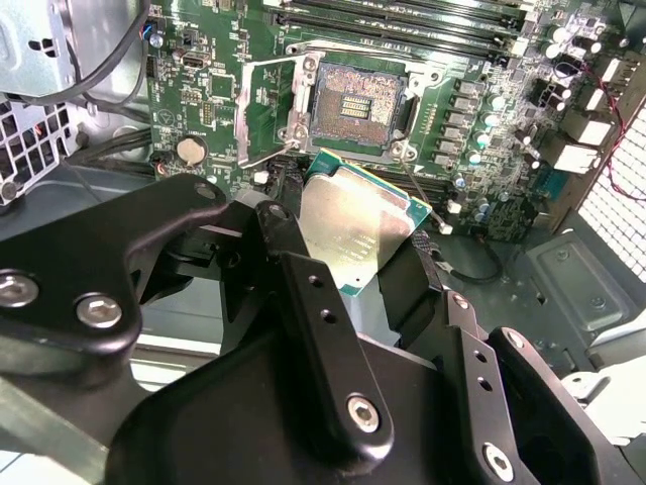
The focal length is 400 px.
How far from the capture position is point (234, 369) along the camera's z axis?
69mm

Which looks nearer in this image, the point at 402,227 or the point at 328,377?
the point at 328,377

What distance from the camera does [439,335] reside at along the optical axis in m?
0.104

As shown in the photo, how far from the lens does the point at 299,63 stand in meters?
0.254

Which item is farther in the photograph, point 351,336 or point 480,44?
point 480,44

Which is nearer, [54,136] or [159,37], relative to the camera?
[159,37]

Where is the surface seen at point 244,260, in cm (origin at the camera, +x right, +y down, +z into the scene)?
(-2.1, 0.5, 10.9)

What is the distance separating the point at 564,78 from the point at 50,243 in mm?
296

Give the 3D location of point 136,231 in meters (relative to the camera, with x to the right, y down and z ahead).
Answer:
(-0.038, -0.002, 0.083)

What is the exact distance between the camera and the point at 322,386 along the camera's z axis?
0.212 feet

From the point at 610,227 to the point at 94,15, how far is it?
0.356 m

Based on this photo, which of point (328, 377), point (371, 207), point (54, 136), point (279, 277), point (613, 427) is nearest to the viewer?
point (328, 377)

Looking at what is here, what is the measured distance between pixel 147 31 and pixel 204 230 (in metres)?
0.201

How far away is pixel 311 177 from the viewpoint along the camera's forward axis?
0.445 ft

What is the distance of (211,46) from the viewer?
25.6 centimetres

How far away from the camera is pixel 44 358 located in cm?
5.7

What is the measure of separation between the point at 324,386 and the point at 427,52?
0.804ft

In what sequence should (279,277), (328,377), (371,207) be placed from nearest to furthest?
(328,377) → (279,277) → (371,207)

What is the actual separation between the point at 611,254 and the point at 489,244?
0.098m

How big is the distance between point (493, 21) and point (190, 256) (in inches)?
9.35

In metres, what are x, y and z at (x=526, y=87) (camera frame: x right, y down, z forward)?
(0.137, -0.102, 0.265)

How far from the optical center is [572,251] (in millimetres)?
261

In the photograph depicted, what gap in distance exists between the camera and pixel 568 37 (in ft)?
0.803
